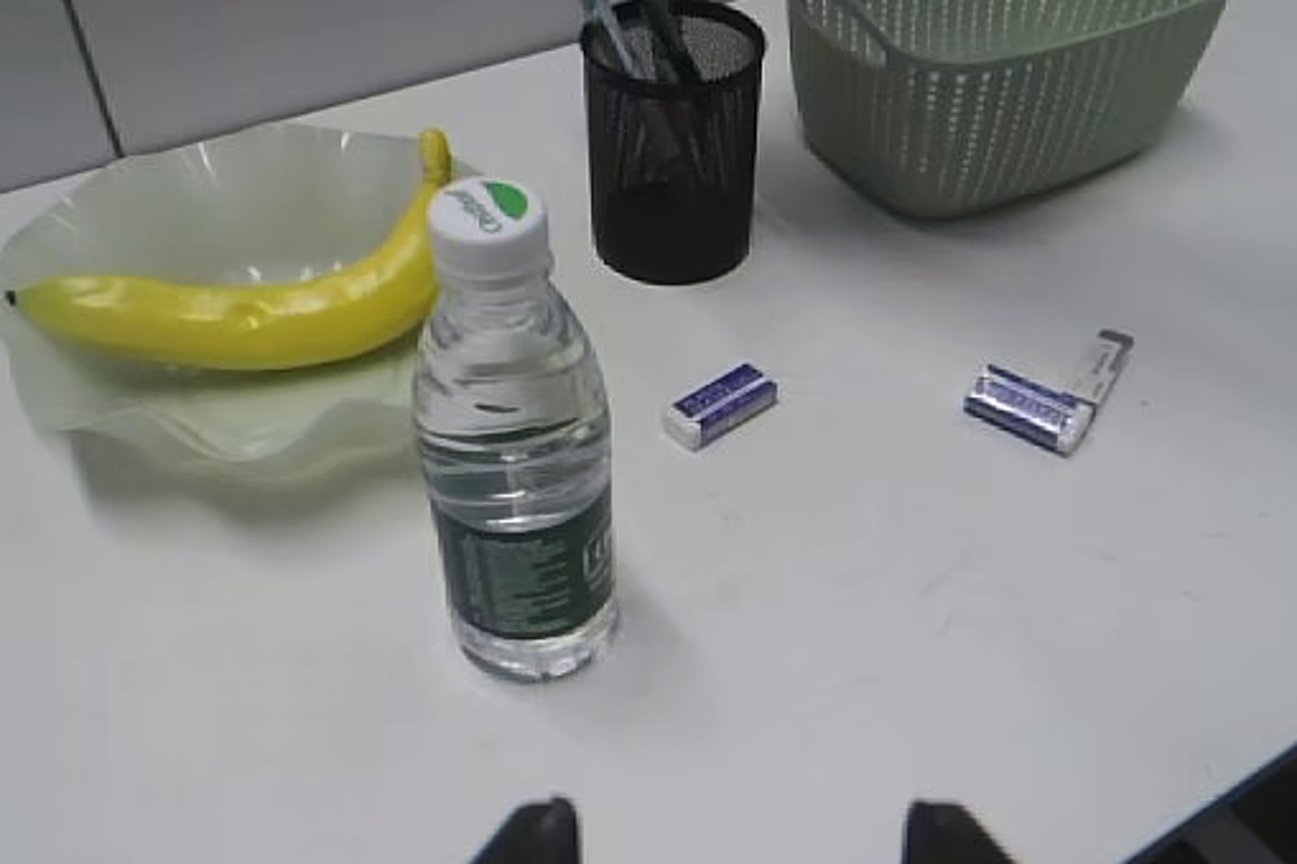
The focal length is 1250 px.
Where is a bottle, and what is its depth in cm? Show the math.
Location: (515, 475)
Edges: (417, 433), (610, 426)
Size in the image = √((610 − 417)² + (433 − 426)²) = 193 px
Real size ≈ 5.7 cm
Distance from the camera = focal length × real size / size in the image = 1250 × 5.7 / 193 = 36.9 cm
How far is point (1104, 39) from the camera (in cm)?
58.1
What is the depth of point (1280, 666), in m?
0.45
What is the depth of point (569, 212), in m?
0.64
